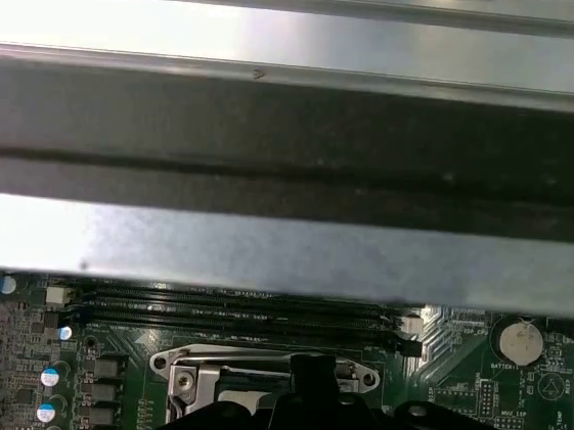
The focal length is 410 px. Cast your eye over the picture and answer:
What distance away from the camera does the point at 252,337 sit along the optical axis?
0.592ft

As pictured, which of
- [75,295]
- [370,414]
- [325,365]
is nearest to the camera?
[370,414]

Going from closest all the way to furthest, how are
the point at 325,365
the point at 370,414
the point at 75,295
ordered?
the point at 370,414, the point at 325,365, the point at 75,295

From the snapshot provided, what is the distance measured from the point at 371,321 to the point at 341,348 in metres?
0.018

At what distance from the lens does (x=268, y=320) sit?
18.1cm

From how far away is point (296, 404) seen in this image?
10.8 centimetres

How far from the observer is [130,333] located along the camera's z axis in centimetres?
18.0

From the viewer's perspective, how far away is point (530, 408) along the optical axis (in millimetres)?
183

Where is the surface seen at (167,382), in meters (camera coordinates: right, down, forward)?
(-0.053, 0.075, 0.179)

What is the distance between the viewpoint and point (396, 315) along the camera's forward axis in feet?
0.565

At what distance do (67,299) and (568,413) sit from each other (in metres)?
0.227

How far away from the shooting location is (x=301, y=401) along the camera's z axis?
0.111 meters

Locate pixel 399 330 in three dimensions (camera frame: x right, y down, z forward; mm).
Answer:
(47, 49, 171)

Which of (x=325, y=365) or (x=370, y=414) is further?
(x=325, y=365)

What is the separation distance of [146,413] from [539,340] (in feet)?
0.584

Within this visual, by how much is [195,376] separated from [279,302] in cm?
4.8

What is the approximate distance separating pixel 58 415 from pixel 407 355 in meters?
0.153

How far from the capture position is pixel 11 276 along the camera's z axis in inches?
6.78

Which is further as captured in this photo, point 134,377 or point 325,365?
point 134,377

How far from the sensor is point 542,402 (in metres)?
0.184

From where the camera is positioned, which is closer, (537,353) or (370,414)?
(370,414)

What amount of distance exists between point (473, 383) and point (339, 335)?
66mm

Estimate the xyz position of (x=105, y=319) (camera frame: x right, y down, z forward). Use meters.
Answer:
(-0.081, 0.047, 0.179)
